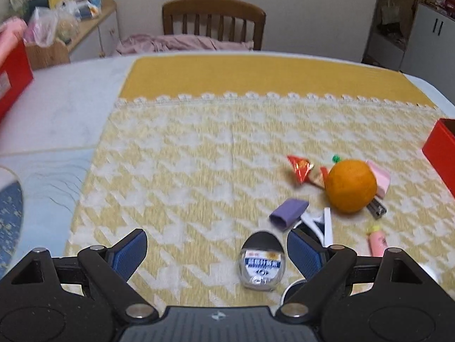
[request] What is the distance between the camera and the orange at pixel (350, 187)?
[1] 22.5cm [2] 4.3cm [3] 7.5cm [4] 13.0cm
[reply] [1]
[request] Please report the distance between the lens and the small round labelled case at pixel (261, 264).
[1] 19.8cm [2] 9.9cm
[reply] [1]
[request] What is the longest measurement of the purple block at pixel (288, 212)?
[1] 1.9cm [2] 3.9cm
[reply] [2]
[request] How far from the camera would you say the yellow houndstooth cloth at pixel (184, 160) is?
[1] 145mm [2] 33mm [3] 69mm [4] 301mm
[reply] [4]
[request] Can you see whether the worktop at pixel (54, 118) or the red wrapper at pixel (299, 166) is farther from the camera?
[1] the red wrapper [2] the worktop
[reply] [2]
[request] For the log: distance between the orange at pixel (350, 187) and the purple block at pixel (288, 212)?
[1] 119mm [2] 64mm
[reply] [2]
